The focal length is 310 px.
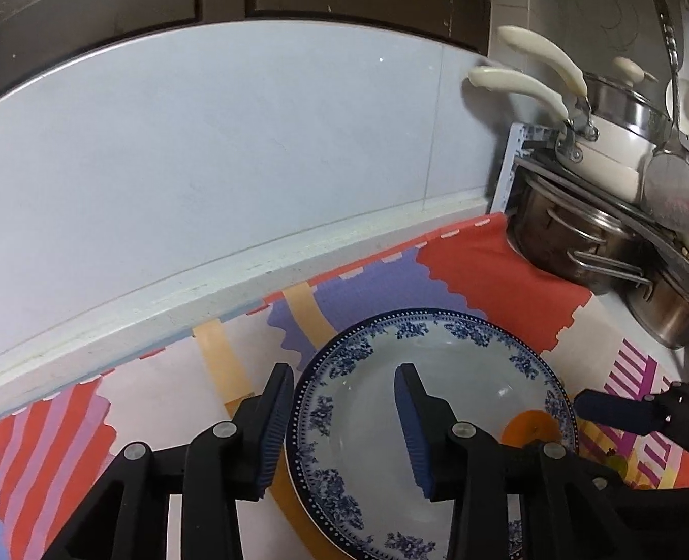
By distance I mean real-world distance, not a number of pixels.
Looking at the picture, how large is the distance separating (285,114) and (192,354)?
0.206 m

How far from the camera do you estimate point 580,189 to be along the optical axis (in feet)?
0.899

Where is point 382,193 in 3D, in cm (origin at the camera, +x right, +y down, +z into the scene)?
(3.9, -8.9, 31.2)

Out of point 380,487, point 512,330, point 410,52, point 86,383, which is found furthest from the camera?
point 512,330

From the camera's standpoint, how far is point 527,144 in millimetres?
336

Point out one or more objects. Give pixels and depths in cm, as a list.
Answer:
- orange (530, 425): 16.5 cm
- plate (348, 359): 23.4 cm

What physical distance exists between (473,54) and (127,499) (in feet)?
1.391

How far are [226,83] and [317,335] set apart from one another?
0.214 metres

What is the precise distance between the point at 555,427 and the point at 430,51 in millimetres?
337

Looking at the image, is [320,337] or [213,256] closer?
[213,256]

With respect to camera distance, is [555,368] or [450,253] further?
[450,253]

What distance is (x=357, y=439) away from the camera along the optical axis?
0.188 metres

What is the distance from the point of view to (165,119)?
16.3cm

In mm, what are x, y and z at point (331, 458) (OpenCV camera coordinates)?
(-8, 112, 174)

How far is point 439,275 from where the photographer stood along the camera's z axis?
331 millimetres

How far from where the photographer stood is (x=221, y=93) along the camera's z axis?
17.4cm

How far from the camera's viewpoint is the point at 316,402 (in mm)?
202

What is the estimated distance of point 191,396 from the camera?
20.8 centimetres
